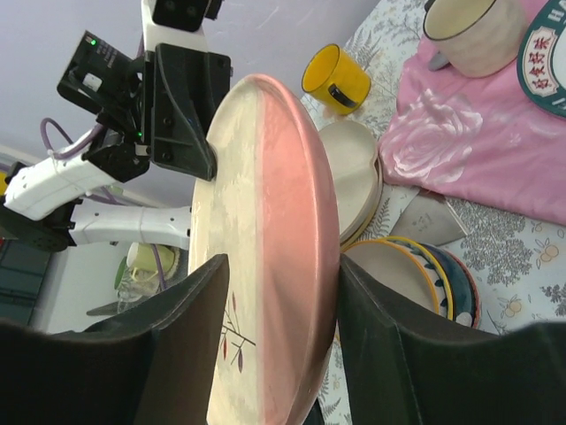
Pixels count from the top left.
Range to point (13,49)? 632 mm
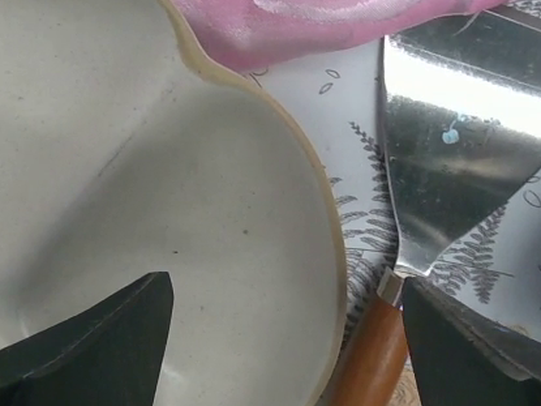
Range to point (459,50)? 172 mm
